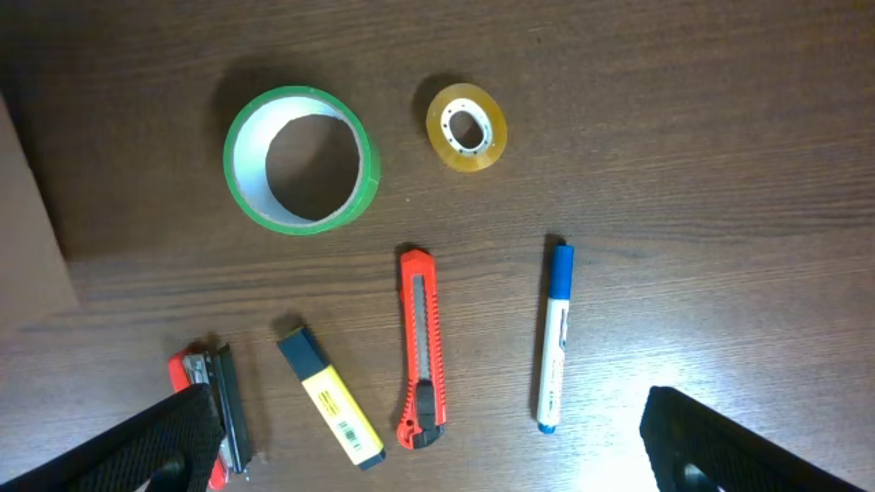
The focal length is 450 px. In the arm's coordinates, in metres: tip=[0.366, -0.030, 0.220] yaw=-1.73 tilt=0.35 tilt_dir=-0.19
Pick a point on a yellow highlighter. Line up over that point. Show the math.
Yellow highlighter: at (347, 422)
Going straight down, the gripper lands at: (431, 269)
Error right in the image ≈ -0.060 m
Error up in the image ≈ -0.113 m
Image right, in the arm's axes = (cos(yaw), sin(yaw)) = (cos(-1.73), sin(-1.73)) = (-0.159, -0.987)
Image up, in the arm's axes = (-sin(yaw), cos(yaw)) = (0.987, -0.159)
Move = error right × image right + error up × image up = -0.060 × (-0.159, -0.987) + (-0.113) × (0.987, -0.159) = (-0.102, 0.077) m
Goal = tip + move = (0.366, -0.030) + (-0.102, 0.077) = (0.264, 0.047) m
Length of the move = √((-0.102)² + 0.077²) = 0.128 m
Lined up before moving (within 0.02 m)? 0.128 ≥ 0.02, so no
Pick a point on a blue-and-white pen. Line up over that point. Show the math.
Blue-and-white pen: at (563, 253)
Going straight down, the gripper lands at: (431, 269)
Error right in the image ≈ 0.092 m
Error up in the image ≈ 0.013 m
Image right, in the arm's axes = (cos(yaw), sin(yaw)) = (cos(-1.73), sin(-1.73)) = (-0.159, -0.987)
Image up, in the arm's axes = (-sin(yaw), cos(yaw)) = (0.987, -0.159)
Move = error right × image right + error up × image up = 0.092 × (-0.159, -0.987) + 0.013 × (0.987, -0.159) = (-0.002, -0.093) m
Goal = tip + move = (0.366, -0.030) + (-0.002, -0.093) = (0.364, -0.123) m
Length of the move = √((-0.002)² + (-0.093)²) = 0.093 m
Lined up before moving (within 0.02 m)? 0.093 ≥ 0.02, so no
